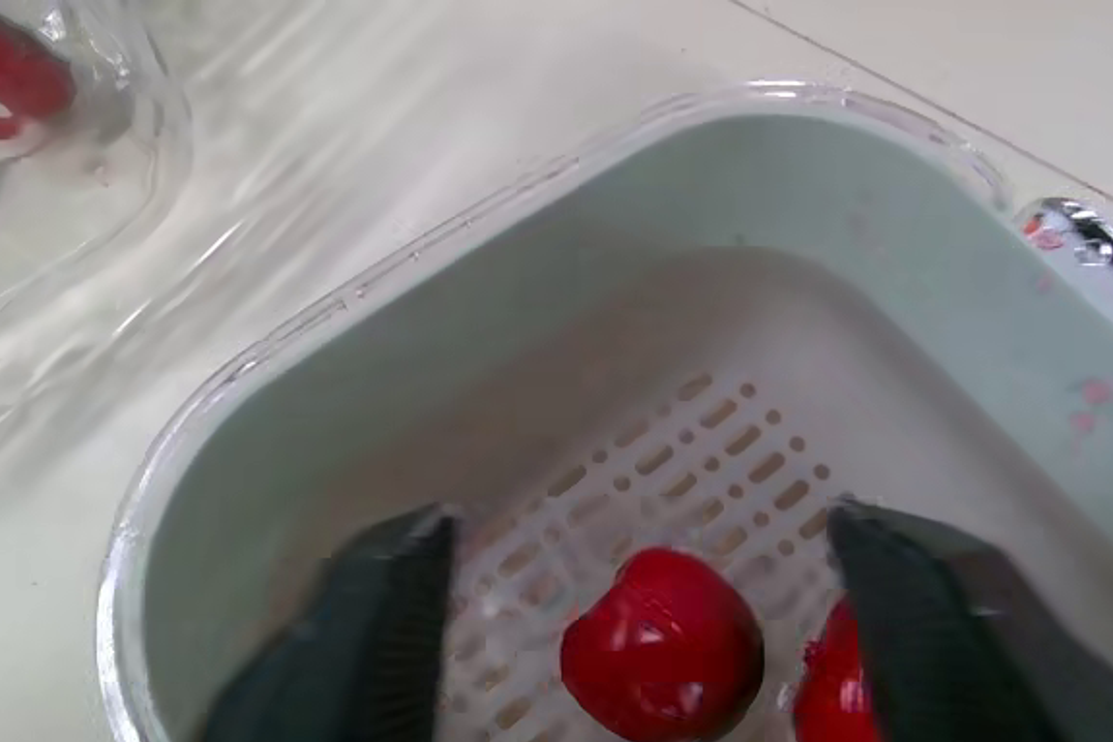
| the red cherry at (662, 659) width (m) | 0.03 |
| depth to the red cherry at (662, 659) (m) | 0.12 |
